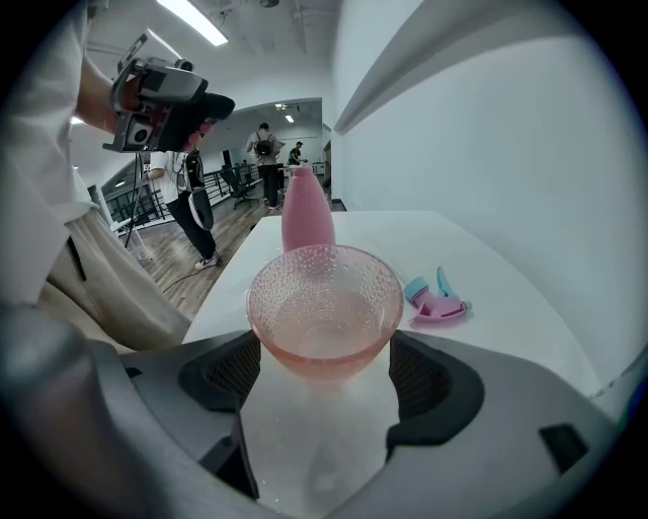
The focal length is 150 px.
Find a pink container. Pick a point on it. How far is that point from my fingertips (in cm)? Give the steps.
Where the fingertips would meet: at (311, 328), depth ≈ 10.7 cm
Pink container: at (307, 220), depth ≈ 19.2 cm
Ahead = object depth - fingertip depth = 19.2 - 10.7 = 8.5 cm
Right of the fingertips ≈ -1.0 cm
Down from the fingertips ≈ -9.9 cm
Total distance = √(ahead² + right² + down²) = √(8.5² + (-1.0)² + (-9.9)²) = 13.1 cm
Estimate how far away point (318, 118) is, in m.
4.017
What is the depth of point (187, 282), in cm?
136.6
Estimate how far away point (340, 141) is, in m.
2.634
